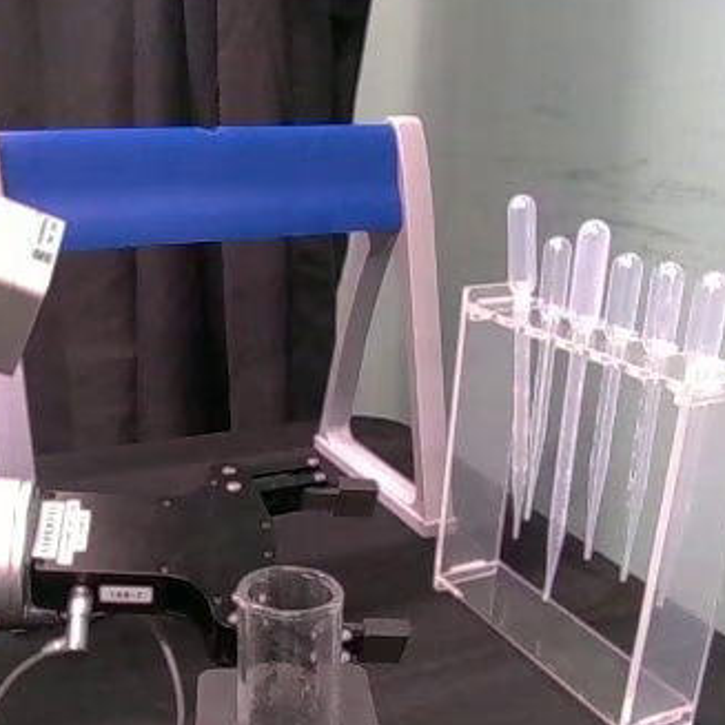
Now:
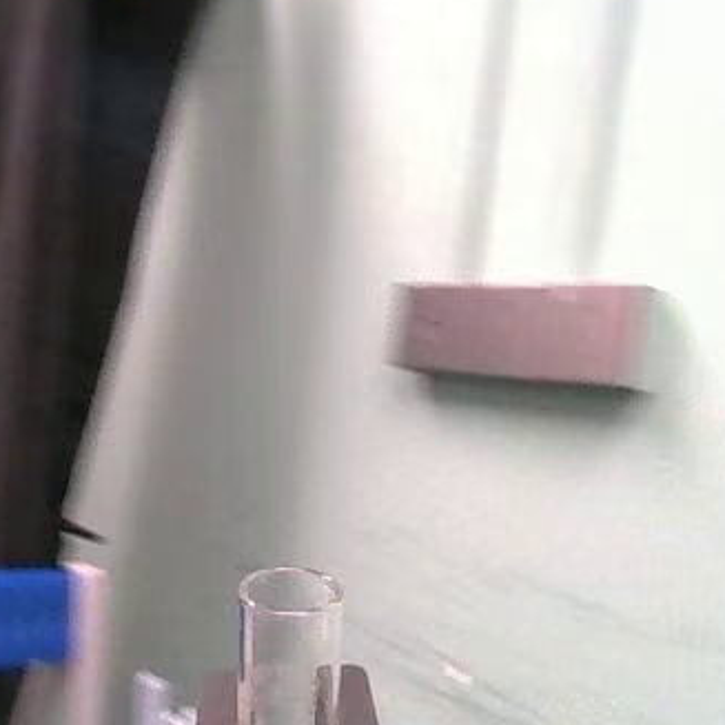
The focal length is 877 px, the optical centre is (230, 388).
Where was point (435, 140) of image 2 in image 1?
out of view
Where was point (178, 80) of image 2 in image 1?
out of view
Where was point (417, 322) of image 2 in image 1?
out of view
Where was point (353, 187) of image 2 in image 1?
out of view
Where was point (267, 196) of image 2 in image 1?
out of view
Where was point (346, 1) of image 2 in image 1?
out of view
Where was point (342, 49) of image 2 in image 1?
out of view
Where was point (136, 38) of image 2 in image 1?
out of view
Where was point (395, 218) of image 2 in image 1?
out of view
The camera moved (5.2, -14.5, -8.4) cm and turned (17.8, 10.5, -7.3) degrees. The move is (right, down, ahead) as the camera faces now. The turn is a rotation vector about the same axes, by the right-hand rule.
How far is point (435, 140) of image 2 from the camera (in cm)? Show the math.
Match in image 1: out of view, so can't triangulate
Depth by eye ≈ 104.6 cm
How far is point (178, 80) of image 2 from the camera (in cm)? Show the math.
Match in image 1: out of view, so can't triangulate
Depth by eye ≈ 133.9 cm
